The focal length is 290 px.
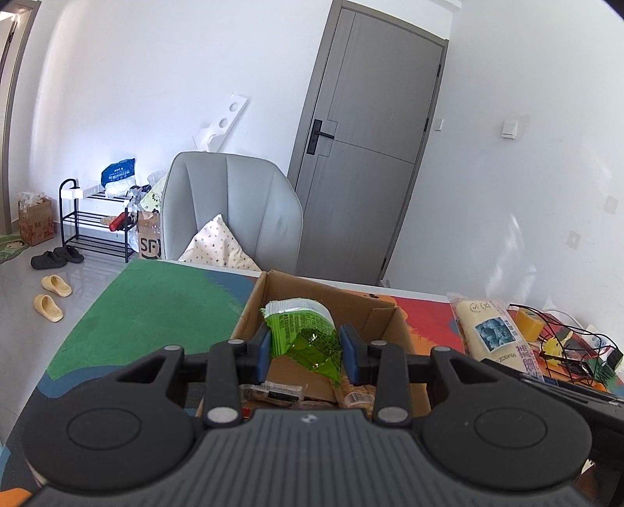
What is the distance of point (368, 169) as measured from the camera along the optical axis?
1.864 meters

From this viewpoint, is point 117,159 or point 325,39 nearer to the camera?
point 325,39

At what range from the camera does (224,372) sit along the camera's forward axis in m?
0.079

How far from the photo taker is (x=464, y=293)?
1263 millimetres

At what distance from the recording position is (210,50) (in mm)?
1413

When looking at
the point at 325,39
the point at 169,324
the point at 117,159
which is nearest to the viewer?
the point at 169,324

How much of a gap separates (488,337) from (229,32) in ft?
6.668

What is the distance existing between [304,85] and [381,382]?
1.893 metres

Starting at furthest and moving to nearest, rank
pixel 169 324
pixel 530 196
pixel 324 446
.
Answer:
pixel 530 196 > pixel 169 324 > pixel 324 446

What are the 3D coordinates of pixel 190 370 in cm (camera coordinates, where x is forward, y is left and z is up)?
(9.0, 4.0, -3.8)

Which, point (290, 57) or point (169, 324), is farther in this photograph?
point (290, 57)

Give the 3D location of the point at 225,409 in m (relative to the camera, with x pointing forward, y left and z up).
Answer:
(0.062, 0.020, -0.036)

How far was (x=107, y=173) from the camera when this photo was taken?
149.3 cm

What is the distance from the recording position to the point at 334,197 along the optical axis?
6.317 ft

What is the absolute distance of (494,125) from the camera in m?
1.120

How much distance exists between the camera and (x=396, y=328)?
0.290m

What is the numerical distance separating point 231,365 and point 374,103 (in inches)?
77.72

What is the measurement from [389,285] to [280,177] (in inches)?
55.55

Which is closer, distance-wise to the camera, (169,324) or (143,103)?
(169,324)

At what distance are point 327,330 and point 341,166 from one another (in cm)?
183.2

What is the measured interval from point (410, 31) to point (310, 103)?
94.1 cm

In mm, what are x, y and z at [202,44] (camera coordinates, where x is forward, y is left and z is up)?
(1387, 674, 1389)

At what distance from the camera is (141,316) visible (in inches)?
13.19
